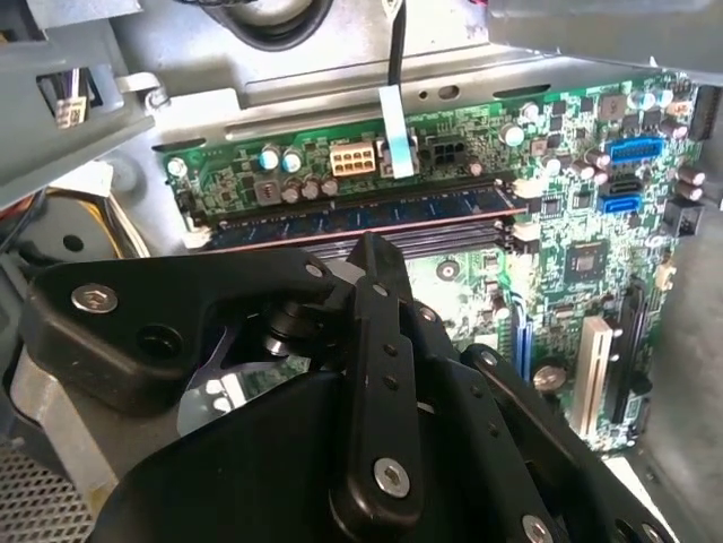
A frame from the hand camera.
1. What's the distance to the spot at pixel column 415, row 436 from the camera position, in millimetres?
roughly 73 mm
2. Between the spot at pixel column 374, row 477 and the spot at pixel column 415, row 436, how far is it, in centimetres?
roughly 1.3 cm
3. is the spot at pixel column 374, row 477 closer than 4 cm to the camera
no
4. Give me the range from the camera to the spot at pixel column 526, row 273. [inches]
roughly 9.2 in
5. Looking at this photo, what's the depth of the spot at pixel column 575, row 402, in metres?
roughly 0.273 m
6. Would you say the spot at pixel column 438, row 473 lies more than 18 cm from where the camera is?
no
